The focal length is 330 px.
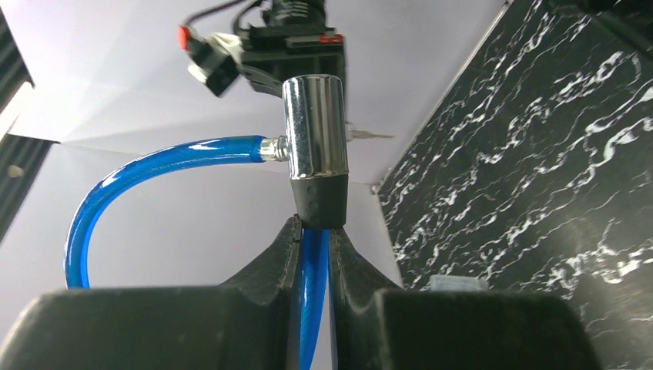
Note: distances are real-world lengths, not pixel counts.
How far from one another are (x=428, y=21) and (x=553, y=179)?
0.433 metres

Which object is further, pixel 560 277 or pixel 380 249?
pixel 380 249

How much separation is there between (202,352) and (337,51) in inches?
11.92

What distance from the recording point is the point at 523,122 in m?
0.626

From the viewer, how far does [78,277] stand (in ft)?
0.680

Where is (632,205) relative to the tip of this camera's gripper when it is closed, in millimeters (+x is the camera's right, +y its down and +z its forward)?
(429, 6, 301)

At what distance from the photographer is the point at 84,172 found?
92.8 centimetres

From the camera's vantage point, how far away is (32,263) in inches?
29.80

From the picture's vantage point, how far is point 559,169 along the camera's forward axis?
0.550m

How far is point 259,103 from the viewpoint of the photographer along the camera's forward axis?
87.7 cm

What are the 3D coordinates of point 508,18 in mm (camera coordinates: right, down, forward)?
(392, -353, 685)

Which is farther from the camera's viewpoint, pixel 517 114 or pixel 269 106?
pixel 269 106

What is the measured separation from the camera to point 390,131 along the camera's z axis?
100.3 centimetres

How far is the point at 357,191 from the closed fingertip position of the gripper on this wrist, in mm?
1027

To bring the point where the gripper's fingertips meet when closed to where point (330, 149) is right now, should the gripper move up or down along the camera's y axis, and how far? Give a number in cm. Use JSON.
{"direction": "up", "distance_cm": 3.2}

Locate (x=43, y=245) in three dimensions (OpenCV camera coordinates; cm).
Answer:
(-66.3, 13.7, 78.7)

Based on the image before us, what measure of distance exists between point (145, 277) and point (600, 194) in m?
0.899

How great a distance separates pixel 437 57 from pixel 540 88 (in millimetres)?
285

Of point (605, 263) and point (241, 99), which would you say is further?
point (241, 99)

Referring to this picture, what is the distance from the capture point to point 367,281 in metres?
0.082

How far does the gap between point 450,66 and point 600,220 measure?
50.6 cm

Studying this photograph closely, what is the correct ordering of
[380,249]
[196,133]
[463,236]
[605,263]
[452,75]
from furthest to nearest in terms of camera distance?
[380,249], [196,133], [452,75], [463,236], [605,263]

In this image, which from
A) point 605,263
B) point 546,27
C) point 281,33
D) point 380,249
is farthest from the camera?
point 380,249

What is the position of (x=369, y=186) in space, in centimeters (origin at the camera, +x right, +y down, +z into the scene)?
(17.5, -0.7, 119.8)

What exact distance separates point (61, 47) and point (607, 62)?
40.58 inches

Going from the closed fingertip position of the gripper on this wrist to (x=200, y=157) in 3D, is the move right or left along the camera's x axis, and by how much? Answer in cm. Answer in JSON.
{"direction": "left", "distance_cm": 5.4}

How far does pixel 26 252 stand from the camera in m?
0.768
